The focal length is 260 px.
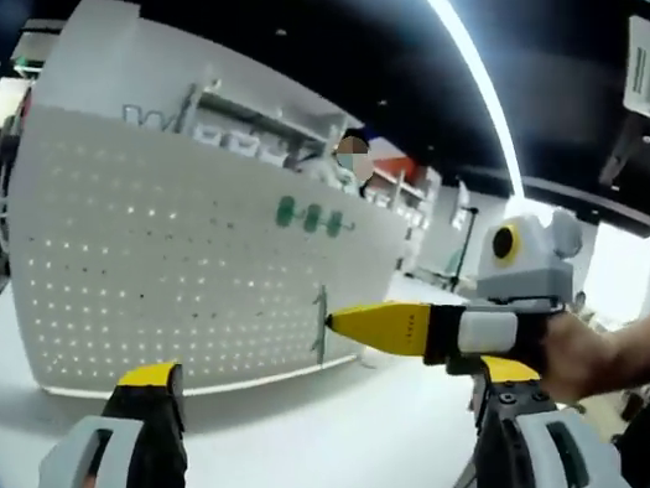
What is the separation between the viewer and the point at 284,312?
42.0 cm

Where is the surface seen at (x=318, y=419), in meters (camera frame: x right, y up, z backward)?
(-0.011, -0.298, -0.377)

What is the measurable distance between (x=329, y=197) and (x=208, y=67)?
2136 millimetres

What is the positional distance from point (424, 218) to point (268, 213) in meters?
4.62

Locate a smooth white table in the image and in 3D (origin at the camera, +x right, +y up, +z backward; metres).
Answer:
(297, 458), at (-0.039, -0.303, -0.279)

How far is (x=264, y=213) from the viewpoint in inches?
13.59

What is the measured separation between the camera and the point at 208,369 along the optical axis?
349 millimetres

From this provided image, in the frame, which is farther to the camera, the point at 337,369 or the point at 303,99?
the point at 303,99

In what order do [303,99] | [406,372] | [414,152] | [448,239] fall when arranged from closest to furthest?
1. [406,372]
2. [303,99]
3. [414,152]
4. [448,239]

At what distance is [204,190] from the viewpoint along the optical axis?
0.921 feet

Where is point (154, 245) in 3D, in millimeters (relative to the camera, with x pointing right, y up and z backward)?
(-196, -3, -257)

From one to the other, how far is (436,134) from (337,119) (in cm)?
169.1

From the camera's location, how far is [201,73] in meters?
2.08

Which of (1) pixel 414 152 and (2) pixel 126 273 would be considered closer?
(2) pixel 126 273

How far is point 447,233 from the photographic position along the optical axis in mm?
4766

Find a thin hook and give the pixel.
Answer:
[321, 325]

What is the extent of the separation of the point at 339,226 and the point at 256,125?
258.1cm

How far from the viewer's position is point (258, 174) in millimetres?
320

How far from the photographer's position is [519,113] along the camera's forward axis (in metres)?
2.21
